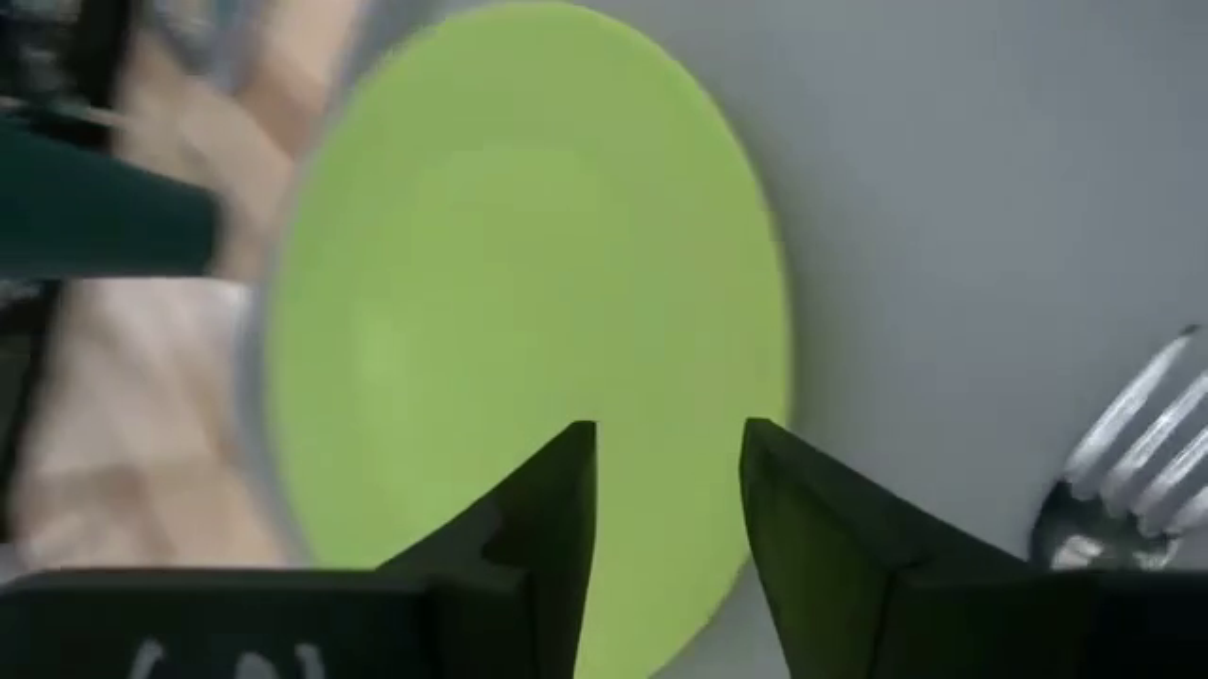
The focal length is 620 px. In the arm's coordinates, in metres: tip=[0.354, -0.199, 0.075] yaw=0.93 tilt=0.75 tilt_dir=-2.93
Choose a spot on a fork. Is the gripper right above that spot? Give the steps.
Fork: pixel (1105, 527)
Where the gripper would land: (801, 431)
Gap right in the picture ~ 0.067 m
Gap up in the picture ~ -0.020 m
Picture right, in the arm's axes = (cos(yaw), sin(yaw)) = (cos(0.93), sin(0.93)) = (0.598, 0.802)
Picture up, in the arm's axes = (-sin(yaw), cos(yaw)) = (-0.802, 0.598)
Move = gap right * picture right + gap up * picture up = 0.067 * (0.598, 0.802) + (-0.020) * (-0.802, 0.598) = (0.056, 0.042) m
New position = tip + move = (0.354, -0.199) + (0.056, 0.042) = (0.410, -0.157) m
Distance to move = sqrt(0.056**2 + 0.042**2) = 0.070 m
Lined up (within 0.02 m)? 0.070 >= 0.02, so no
